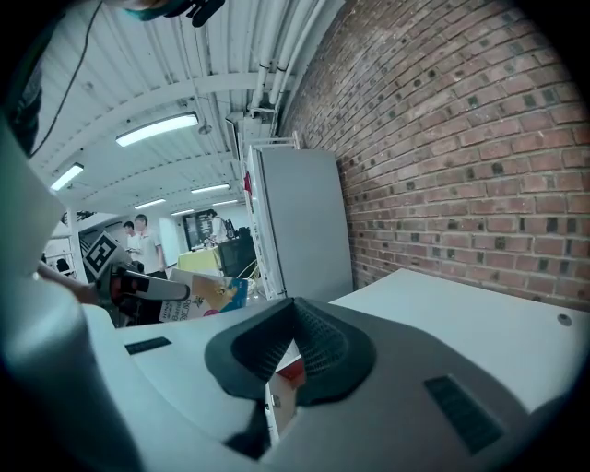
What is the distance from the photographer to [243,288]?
0.208 meters

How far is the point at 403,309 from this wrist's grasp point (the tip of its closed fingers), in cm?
47.1

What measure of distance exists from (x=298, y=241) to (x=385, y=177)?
1.898 ft

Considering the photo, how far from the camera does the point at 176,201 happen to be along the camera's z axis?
12.560 ft

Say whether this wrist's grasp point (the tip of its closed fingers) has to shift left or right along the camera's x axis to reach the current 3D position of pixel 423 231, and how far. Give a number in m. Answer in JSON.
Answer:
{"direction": "right", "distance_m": 0.560}

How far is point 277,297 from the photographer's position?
75.4 cm

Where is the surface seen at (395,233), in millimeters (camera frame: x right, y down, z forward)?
(511, -5, 618)

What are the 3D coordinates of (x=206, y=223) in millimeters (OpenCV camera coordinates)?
(-2980, -378, 4237)

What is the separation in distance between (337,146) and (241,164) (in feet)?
2.812

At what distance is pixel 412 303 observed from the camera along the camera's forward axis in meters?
0.358

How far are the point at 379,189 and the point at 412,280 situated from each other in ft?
1.574

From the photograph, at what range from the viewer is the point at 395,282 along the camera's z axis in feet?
1.672

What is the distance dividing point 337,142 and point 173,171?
12.798 feet

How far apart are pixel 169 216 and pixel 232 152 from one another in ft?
12.237

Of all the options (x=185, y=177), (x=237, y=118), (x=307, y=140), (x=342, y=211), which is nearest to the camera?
(x=342, y=211)

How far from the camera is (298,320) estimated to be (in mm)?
97

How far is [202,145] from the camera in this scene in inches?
90.70

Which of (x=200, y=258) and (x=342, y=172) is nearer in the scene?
(x=342, y=172)

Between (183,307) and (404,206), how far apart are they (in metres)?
0.817

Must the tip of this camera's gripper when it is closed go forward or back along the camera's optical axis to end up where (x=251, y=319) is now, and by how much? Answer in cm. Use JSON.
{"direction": "back", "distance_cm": 3.2}

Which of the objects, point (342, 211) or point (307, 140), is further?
point (307, 140)

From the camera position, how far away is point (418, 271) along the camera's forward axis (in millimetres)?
520

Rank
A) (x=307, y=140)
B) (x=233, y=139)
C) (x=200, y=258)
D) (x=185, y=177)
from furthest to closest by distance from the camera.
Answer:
1. (x=185, y=177)
2. (x=200, y=258)
3. (x=233, y=139)
4. (x=307, y=140)

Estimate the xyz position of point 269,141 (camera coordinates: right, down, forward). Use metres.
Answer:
(-0.266, -0.968, 1.275)

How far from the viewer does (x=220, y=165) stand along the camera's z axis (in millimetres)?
3338

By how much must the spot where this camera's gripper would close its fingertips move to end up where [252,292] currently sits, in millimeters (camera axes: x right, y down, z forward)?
(-416, 516, 1168)

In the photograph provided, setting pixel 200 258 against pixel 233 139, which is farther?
pixel 200 258
